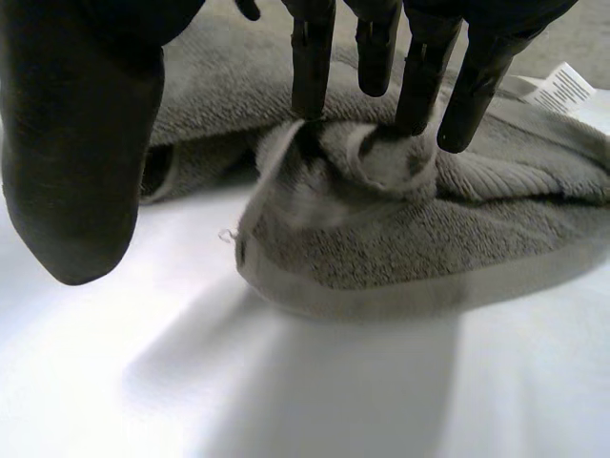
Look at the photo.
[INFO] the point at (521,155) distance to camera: 24.3 centimetres
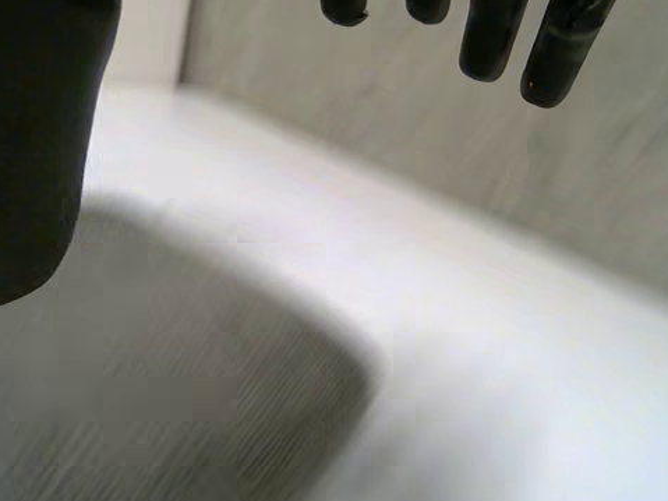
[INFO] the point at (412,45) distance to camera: 67.1 centimetres
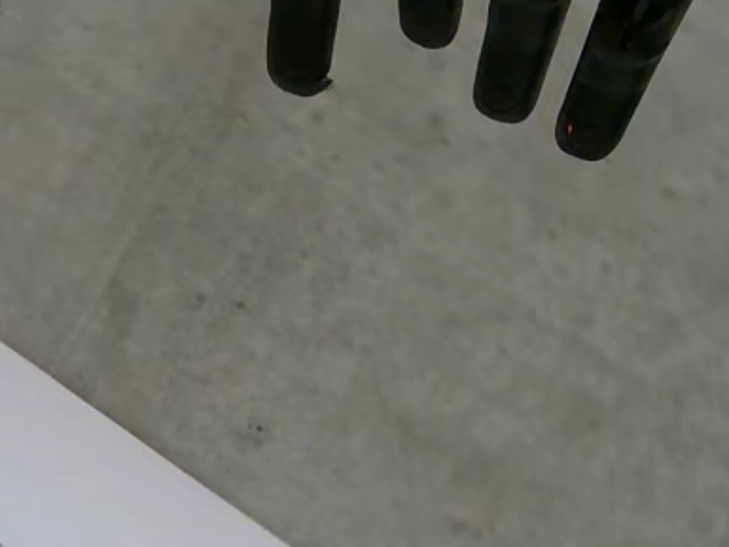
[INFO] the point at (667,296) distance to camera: 64.6 centimetres
